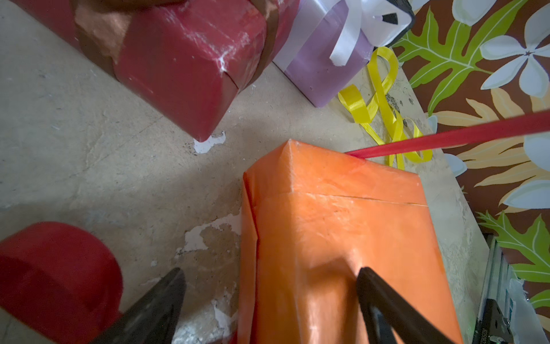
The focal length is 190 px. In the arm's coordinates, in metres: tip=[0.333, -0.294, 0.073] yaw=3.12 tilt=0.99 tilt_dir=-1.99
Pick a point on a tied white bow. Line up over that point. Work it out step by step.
Tied white bow: pixel (365, 11)
Where the gripper would land: (274, 279)
Offset right in the picture ≈ 0.084 m
Offset up in the picture ≈ 0.220 m
Picture right, in the arm's axes = (cos(yaw), sin(yaw)) = (cos(3.12), sin(3.12)) = (-1.000, 0.022)
Picture up, in the arm's axes = (-sin(yaw), cos(yaw)) = (-0.022, -1.000)
Move = offset right * picture right + offset up * picture up = 0.084 * (-1.000, 0.022) + 0.220 * (-0.022, -1.000) = (-0.089, -0.218) m
Target = tip + move = (0.333, -0.294) + (-0.089, -0.218) = (0.244, -0.512) m
Length of the move = sqrt((-0.089)^2 + (-0.218)^2) = 0.235 m
Already lined up (within 0.02 m)? 0.235 >= 0.02, so no
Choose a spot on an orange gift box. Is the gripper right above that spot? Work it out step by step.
Orange gift box: pixel (337, 213)
Where the gripper would land: (274, 279)
Offset right in the picture ≈ 0.029 m
Offset up in the picture ≈ 0.030 m
Picture right, in the arm's axes = (cos(yaw), sin(yaw)) = (cos(3.12), sin(3.12)) = (-1.000, 0.022)
Picture up, in the arm's axes = (-sin(yaw), cos(yaw)) = (-0.022, -1.000)
Move = offset right * picture right + offset up * picture up = 0.029 * (-1.000, 0.022) + 0.030 * (-0.022, -1.000) = (-0.030, -0.029) m
Target = tip + move = (0.333, -0.294) + (-0.030, -0.029) = (0.303, -0.323) m
Length of the move = sqrt((-0.030)^2 + (-0.029)^2) = 0.042 m
Lined up (within 0.02 m)? 0.042 >= 0.02, so no
